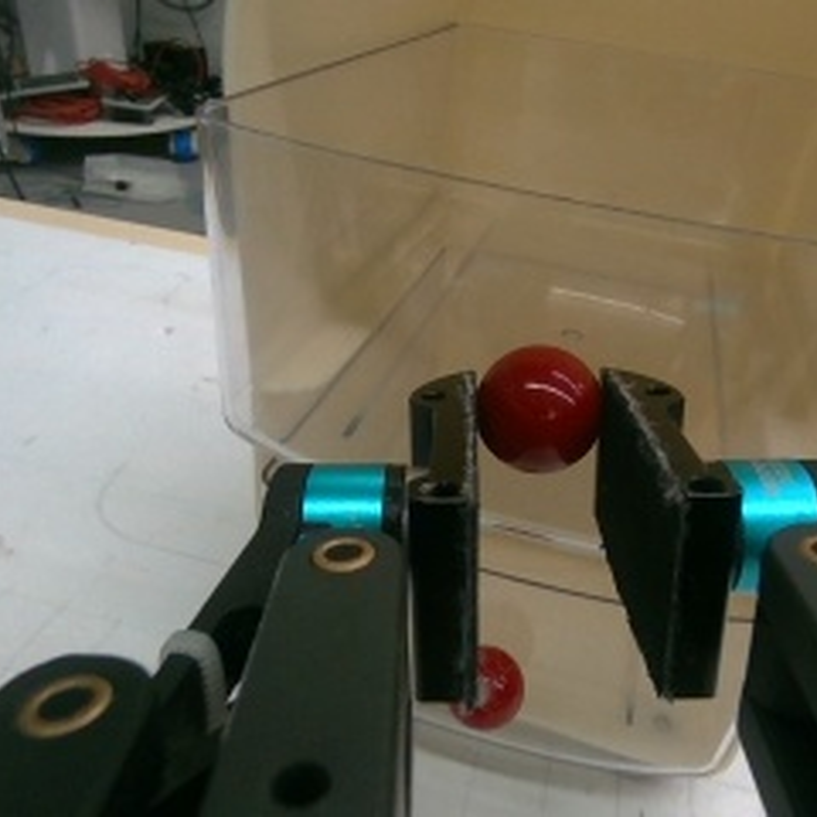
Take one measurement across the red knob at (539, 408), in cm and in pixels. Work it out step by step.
Actual span ≈ 2.0 cm
Edge pixels: (539, 345), (539, 471)
Span in pixels = 471 - 345 = 126 px
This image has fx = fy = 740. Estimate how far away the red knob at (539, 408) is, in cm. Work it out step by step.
Depth = focal length * actual span / span in pixels = 740 * 2.0 / 126 = 11.7 cm
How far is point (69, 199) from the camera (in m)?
2.234
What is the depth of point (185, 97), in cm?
284.9
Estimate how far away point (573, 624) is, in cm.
16.0
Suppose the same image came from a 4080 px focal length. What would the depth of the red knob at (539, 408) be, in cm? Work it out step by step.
Depth = focal length * actual span / span in pixels = 4080 * 2.0 / 126 = 64.8 cm
